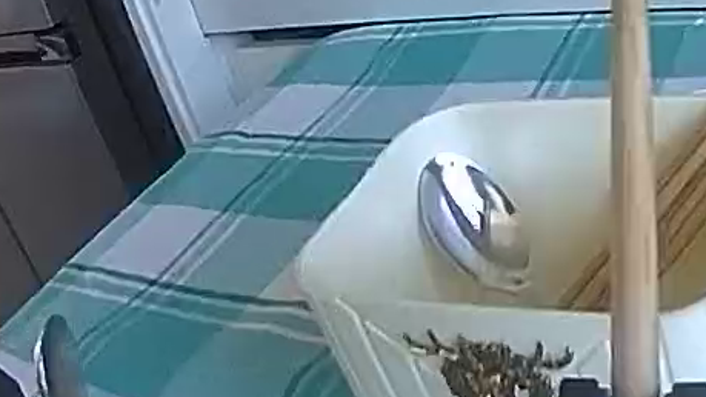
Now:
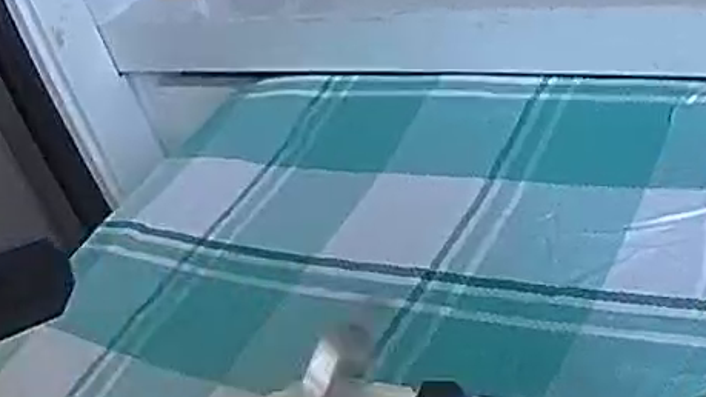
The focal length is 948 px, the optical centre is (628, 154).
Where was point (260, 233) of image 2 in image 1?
[351, 128]
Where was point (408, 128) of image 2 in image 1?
[470, 54]
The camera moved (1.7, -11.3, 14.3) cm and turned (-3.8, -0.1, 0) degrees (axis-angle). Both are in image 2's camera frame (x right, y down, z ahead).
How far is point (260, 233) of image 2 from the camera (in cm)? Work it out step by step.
Same point in image 1: (351, 128)
Lens distortion: too large to triangulate
Estimated depth ~ 54.4 cm
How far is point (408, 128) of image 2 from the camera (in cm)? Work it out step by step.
Same point in image 1: (470, 54)
Lens distortion: small
Corrected for the turn = (470, 54) rotated by (3.8, 0.1, 0) degrees = (470, -10)
Parallax in y = -10 - 128 = -138 px
Pixels from centre = -10 - 154 = -164 px
Depth = (focal length * move down - pixels from centre * move ahead) / parallax = (948 * (-11.3) - (-164) * 14.3) / (-138) = (-10712.4 - (-2345.2)) / (-138) = -8367.2 / (-138) = 60.6 cm
